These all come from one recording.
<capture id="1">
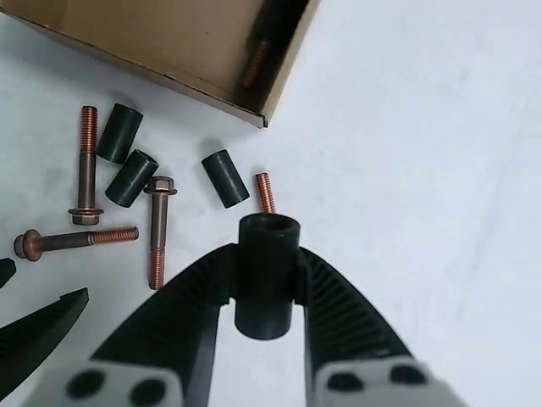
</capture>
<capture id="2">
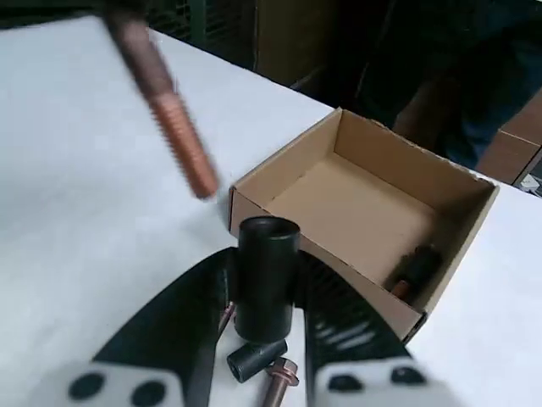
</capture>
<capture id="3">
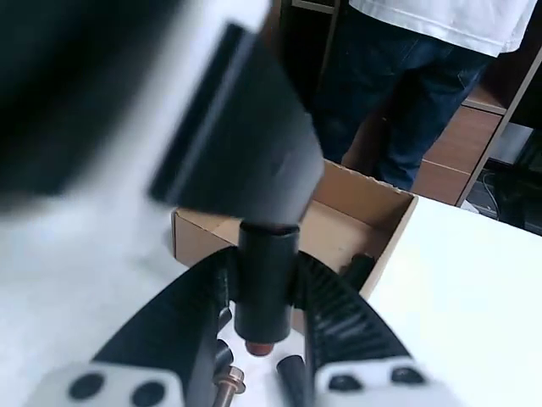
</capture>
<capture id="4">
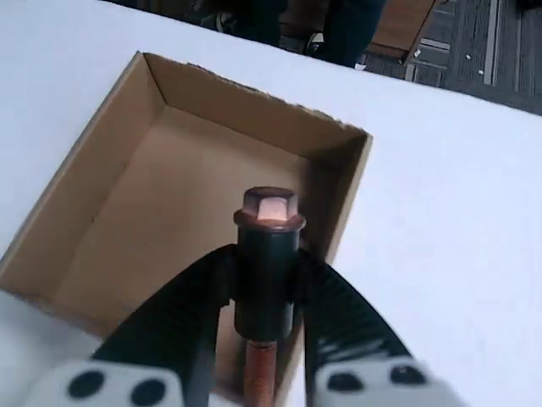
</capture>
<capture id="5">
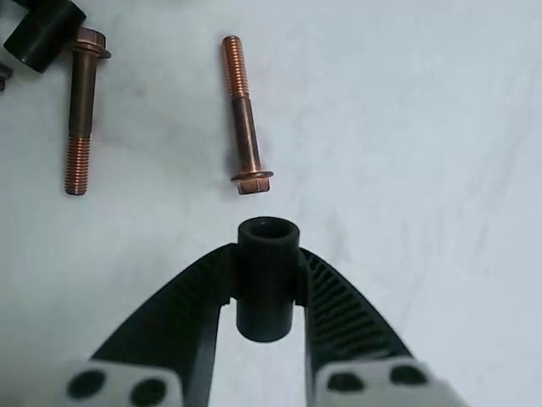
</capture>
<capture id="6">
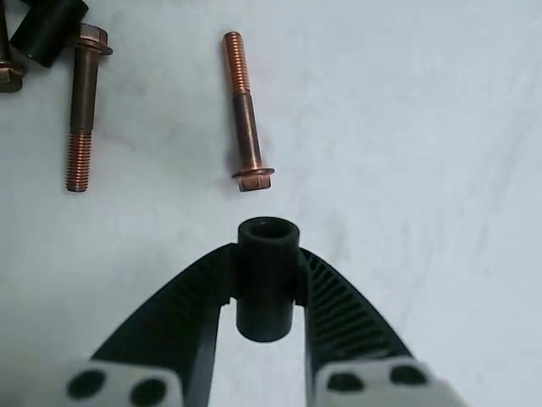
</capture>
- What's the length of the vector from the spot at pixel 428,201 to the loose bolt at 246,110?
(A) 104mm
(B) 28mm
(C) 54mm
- A
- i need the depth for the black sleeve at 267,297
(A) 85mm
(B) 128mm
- B
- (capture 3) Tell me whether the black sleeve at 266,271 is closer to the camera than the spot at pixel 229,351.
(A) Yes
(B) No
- A
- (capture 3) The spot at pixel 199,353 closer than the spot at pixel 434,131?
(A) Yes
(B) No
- A
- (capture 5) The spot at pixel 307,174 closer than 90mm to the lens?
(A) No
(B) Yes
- A
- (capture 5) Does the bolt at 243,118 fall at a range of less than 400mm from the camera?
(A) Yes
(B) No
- A
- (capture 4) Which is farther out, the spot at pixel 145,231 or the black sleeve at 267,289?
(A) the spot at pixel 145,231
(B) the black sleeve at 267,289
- A
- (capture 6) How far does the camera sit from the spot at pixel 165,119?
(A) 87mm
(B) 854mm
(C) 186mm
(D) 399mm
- C
